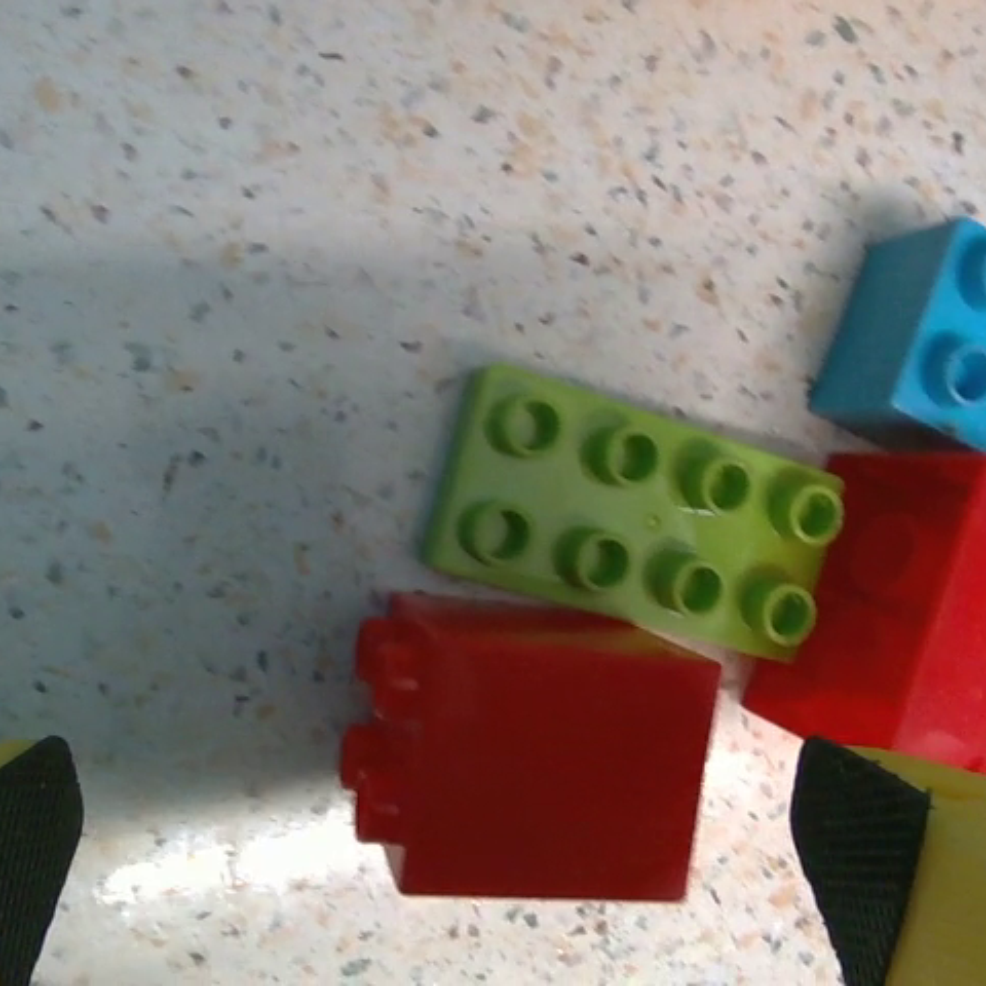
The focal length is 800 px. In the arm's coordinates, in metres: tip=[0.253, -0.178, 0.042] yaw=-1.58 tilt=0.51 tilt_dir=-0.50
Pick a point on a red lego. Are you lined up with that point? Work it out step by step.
Red lego: at (528, 765)
Spot straight below the gripper: (435, 785)
Offset right in the image ≈ 0.011 m
Offset up in the image ≈ 0.002 m
Image right, in the arm's axes = (cos(yaw), sin(yaw)) = (cos(-1.58), sin(-1.58)) = (-0.009, -1.000)
Image up, in the arm's axes = (-sin(yaw), cos(yaw)) = (1.000, -0.009)
Move = offset right · image right + offset up · image up = 0.011 · (-0.009, -1.000) + 0.002 · (1.000, -0.009) = (0.002, -0.011) m
Target = tip + move = (0.253, -0.178) + (0.002, -0.011) = (0.255, -0.189) m
Length of the move = √(0.002² + (-0.011)²) = 0.011 m
Lined up (within 0.02 m)? 0.011 < 0.02, so yes
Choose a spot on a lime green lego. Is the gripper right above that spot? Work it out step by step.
Lime green lego: at (582, 502)
Spot straight below the gripper: (435, 785)
Offset right in the image ≈ 0.028 m
Offset up in the image ≈ 0.032 m
Image right, in the arm's axes = (cos(yaw), sin(yaw)) = (cos(-1.58), sin(-1.58)) = (-0.009, -1.000)
Image up, in the arm's axes = (-sin(yaw), cos(yaw)) = (1.000, -0.009)
Move = offset right · image right + offset up · image up = 0.028 · (-0.009, -1.000) + 0.032 · (1.000, -0.009) = (0.032, -0.028) m
Target = tip + move = (0.253, -0.178) + (0.032, -0.028) = (0.285, -0.206) m
Length of the move = √(0.032² + (-0.028)²) = 0.043 m
Lined up (within 0.02 m)? 0.043 ≥ 0.02, so no
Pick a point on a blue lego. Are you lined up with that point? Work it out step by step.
Blue lego: at (956, 344)
Spot straight below the gripper: (435, 785)
Offset right in the image ≈ 0.082 m
Offset up in the image ≈ 0.056 m
Image right, in the arm's axes = (cos(yaw), sin(yaw)) = (cos(-1.58), sin(-1.58)) = (-0.009, -1.000)
Image up, in the arm's axes = (-sin(yaw), cos(yaw)) = (1.000, -0.009)
Move = offset right · image right + offset up · image up = 0.082 · (-0.009, -1.000) + 0.056 · (1.000, -0.009) = (0.055, -0.083) m
Target = tip + move = (0.253, -0.178) + (0.055, -0.083) = (0.308, -0.261) m
Length of the move = √(0.055² + (-0.083)²) = 0.100 m
Lined up (within 0.02 m)? 0.100 ≥ 0.02, so no
